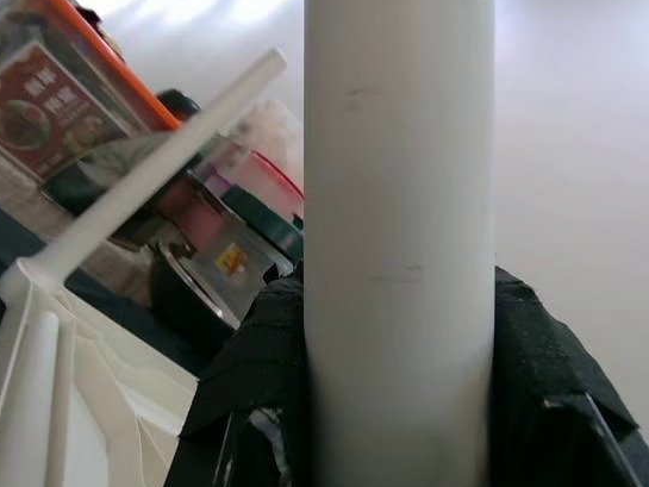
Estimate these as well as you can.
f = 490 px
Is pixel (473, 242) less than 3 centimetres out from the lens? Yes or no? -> no
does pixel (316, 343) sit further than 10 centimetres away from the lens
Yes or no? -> no
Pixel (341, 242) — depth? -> 6.4 centimetres
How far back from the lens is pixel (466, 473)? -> 6.3 centimetres
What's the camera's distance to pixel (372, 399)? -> 6.2 centimetres
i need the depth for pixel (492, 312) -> 6.8 centimetres
